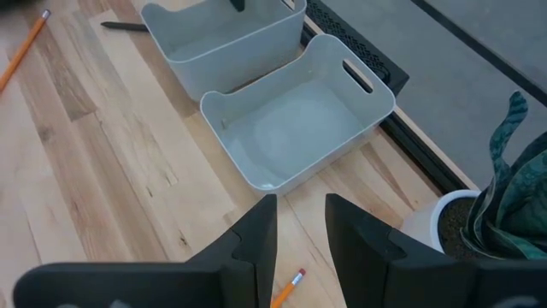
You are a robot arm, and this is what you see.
**Which direction, left or right as seen in the image, should the potted plant @ [487, 223] be nudged to get it closer to the orange pencil @ [287, 289]? Answer in JSON.**
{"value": "left"}

**Which of the potted plant @ [487, 223] or the orange pencil @ [287, 289] survives longer if the picture is cropped upward from its bottom? Answer in JSON.**
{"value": "the potted plant"}

**In a per-half count of items, which half's total, left or right, does the potted plant @ [487, 223] not add to? Answer in JSON.**
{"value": "left"}

